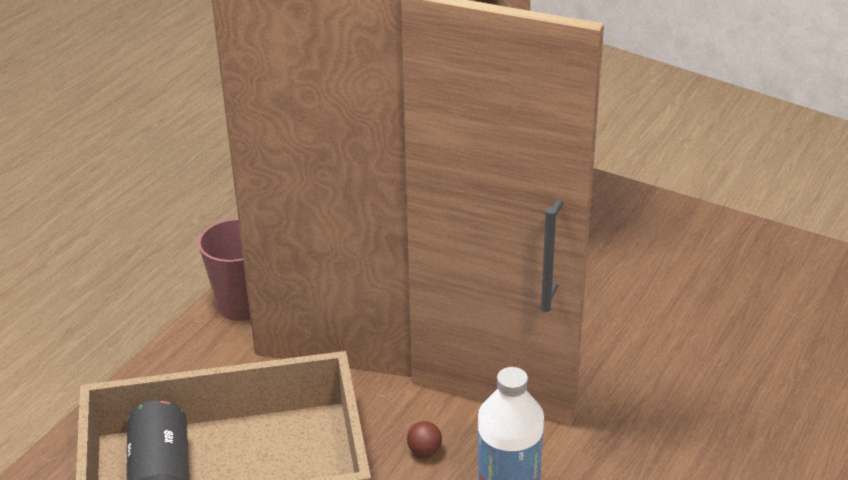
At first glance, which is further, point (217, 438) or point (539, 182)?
point (217, 438)

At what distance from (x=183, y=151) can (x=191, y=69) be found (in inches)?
18.29

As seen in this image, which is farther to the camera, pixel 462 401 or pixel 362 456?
pixel 462 401

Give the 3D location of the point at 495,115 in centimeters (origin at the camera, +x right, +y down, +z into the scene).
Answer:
(7.1, -12.4, 131.4)

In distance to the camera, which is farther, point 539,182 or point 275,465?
point 275,465

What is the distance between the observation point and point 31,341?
303.8 centimetres

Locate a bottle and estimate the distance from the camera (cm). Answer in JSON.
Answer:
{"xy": [510, 431], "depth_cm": 133.6}

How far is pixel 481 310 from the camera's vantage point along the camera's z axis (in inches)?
57.90

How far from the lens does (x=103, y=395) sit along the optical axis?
148.1cm

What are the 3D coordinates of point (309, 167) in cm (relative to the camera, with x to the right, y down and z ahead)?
(-12.5, -7.9, 143.8)

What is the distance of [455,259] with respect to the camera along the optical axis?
1.443m

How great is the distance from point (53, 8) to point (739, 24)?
2225mm

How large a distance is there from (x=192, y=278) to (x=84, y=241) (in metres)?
0.335

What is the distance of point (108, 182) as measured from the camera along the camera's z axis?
11.669 ft

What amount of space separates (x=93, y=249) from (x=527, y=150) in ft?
7.233

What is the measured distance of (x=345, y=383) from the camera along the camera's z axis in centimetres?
147.5

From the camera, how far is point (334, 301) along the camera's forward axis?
1.546m

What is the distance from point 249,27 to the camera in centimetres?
134.9
